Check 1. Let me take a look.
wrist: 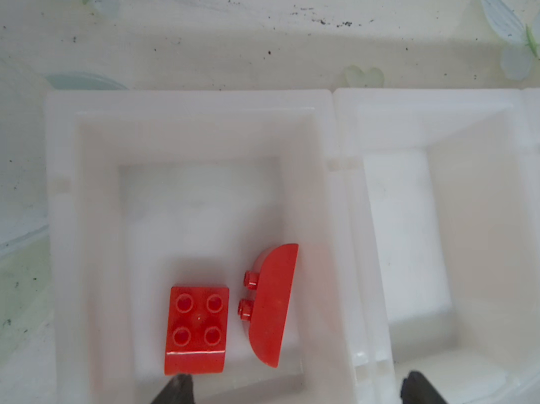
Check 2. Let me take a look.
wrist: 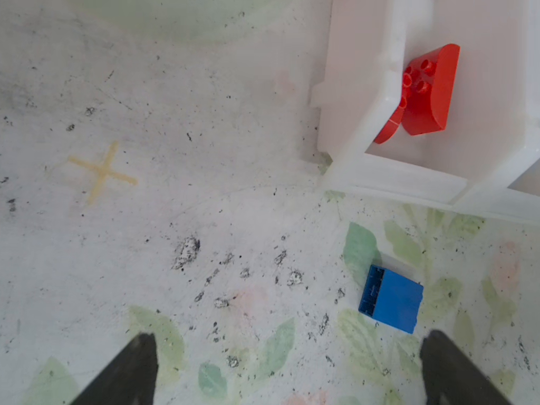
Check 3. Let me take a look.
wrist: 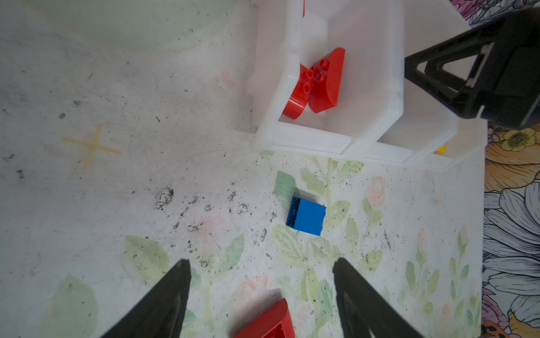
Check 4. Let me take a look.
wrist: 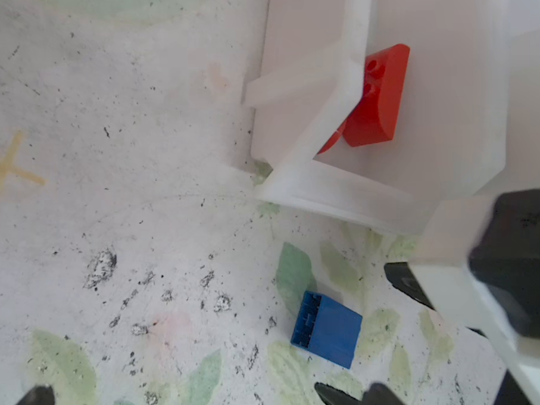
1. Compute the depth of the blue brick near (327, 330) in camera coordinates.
23.3 cm
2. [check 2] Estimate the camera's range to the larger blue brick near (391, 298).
23.3 cm
